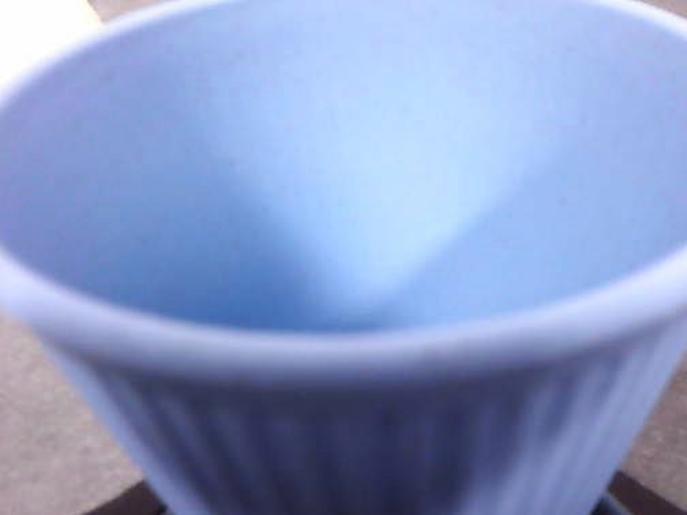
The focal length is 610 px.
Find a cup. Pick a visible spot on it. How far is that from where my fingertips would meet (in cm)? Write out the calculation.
Where the fingertips would meet: at (391, 443), depth ≈ 13.4 cm
Cup: at (382, 274), depth ≈ 11.6 cm
Forward = object depth - fingertip depth = 11.6 - 13.4 = -1.8 cm
Right of the fingertips ≈ -0.2 cm
Down from the fingertips ≈ -3.6 cm
Distance = √(forward² + right² + down²) = √((-1.8)² + (-0.2)² + (-3.6)²) = 4.0 cm
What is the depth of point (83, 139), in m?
0.077
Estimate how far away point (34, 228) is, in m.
0.068
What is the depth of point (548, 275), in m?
0.098
